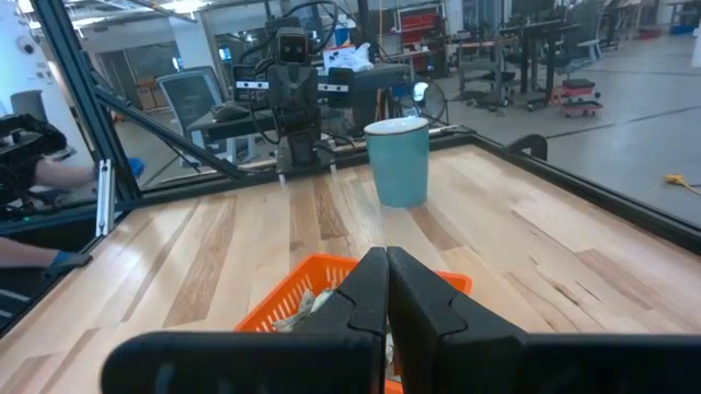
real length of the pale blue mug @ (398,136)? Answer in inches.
5.3in
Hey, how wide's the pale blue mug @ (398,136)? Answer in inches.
3.2in
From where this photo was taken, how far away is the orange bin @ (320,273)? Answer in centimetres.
34.1cm
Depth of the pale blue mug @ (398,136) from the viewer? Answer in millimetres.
490mm
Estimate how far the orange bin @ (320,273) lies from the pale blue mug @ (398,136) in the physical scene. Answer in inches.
9.3in
